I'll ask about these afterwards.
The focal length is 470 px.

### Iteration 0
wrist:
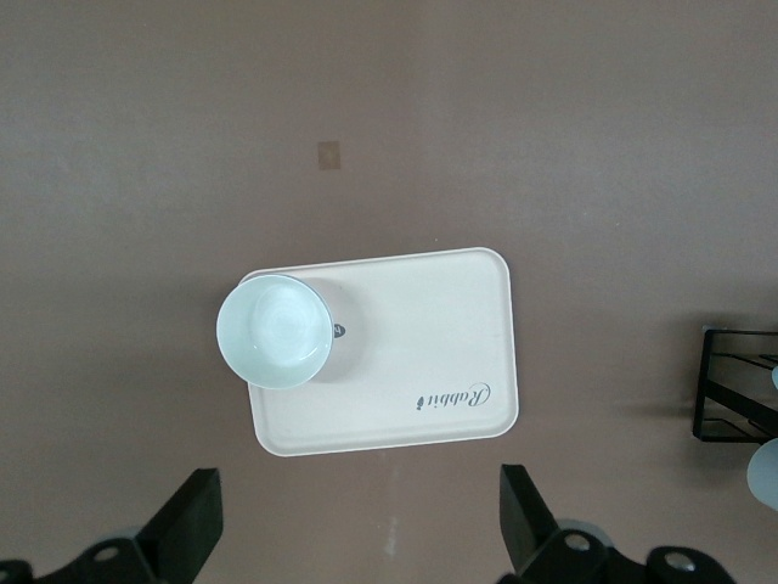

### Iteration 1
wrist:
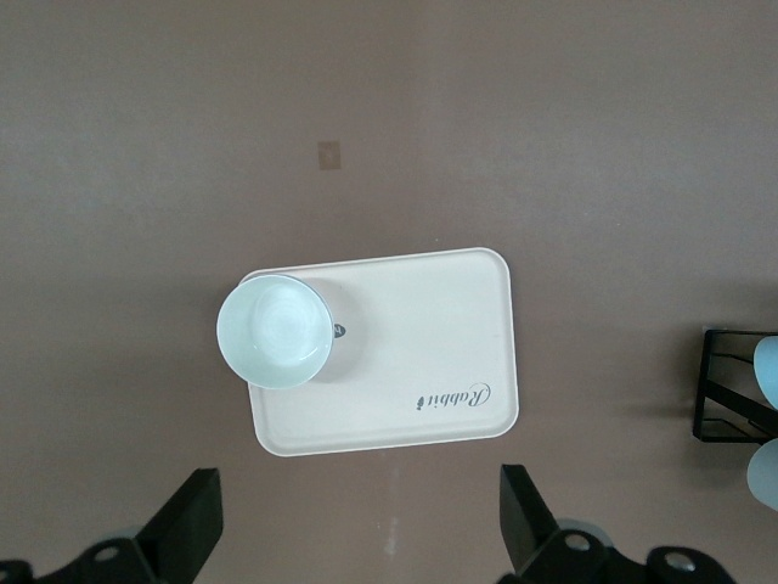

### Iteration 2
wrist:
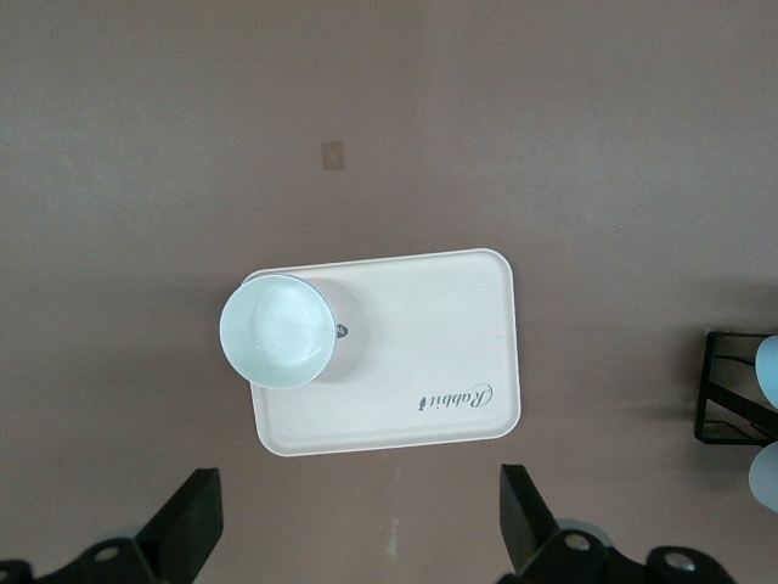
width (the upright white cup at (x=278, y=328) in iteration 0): 12cm.
